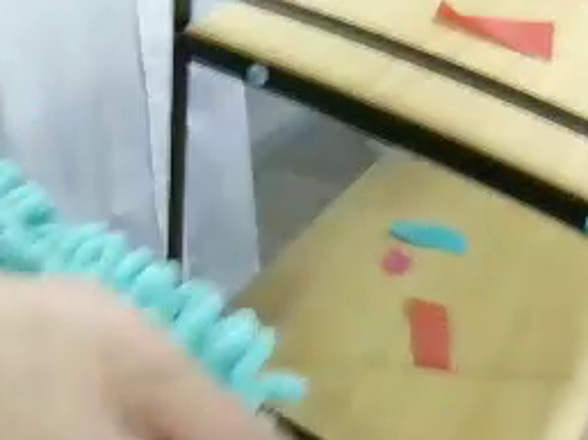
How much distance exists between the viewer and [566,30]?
0.349 meters

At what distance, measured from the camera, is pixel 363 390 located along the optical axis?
0.408 metres

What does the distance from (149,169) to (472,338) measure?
0.301 metres

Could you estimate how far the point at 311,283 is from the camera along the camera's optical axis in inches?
18.35

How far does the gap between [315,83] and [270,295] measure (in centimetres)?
19.7

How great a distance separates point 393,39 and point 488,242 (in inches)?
9.85

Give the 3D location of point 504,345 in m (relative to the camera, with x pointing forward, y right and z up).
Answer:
(0.445, 0.117, -0.067)

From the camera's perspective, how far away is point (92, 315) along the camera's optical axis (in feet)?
0.710

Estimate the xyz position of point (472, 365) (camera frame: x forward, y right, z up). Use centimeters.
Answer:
(43.0, 9.6, -7.6)

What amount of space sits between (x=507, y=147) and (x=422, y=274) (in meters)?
0.232

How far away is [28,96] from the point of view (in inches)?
20.26

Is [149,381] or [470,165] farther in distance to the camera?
[470,165]

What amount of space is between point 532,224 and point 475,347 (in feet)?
0.427

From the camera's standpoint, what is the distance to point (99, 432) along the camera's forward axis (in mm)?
212

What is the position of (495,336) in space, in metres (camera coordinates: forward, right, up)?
(0.451, 0.113, -0.063)

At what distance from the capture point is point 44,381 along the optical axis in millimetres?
212

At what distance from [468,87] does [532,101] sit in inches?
0.88

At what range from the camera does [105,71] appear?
559 millimetres

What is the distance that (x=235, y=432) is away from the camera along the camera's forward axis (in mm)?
218
